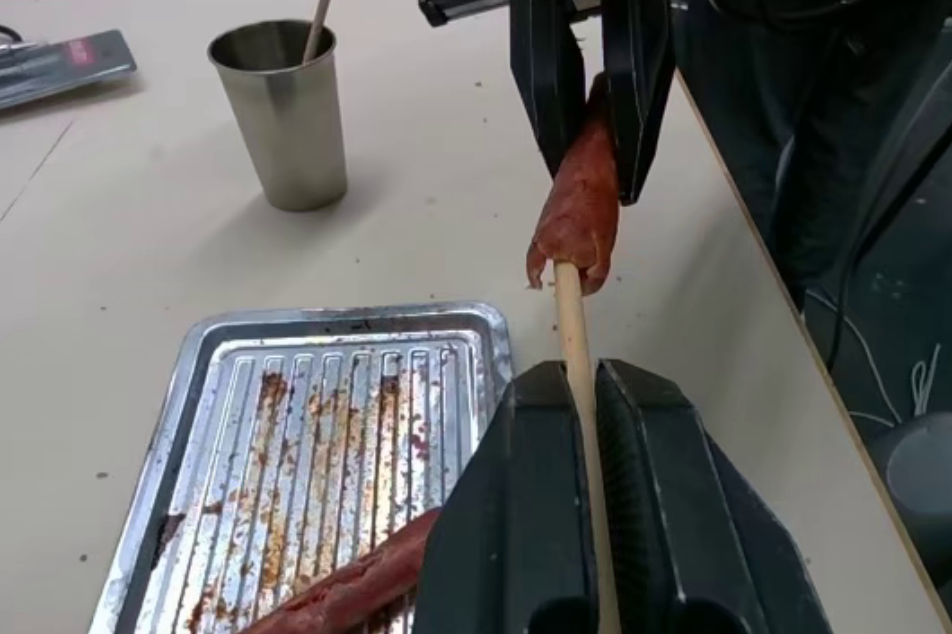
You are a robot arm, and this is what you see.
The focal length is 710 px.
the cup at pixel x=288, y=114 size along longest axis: 99 millimetres.
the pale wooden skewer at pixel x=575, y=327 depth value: 110 millimetres.
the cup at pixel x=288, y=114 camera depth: 355 millimetres.
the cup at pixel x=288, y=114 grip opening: 51 millimetres.
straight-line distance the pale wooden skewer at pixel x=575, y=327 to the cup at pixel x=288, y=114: 298 millimetres.
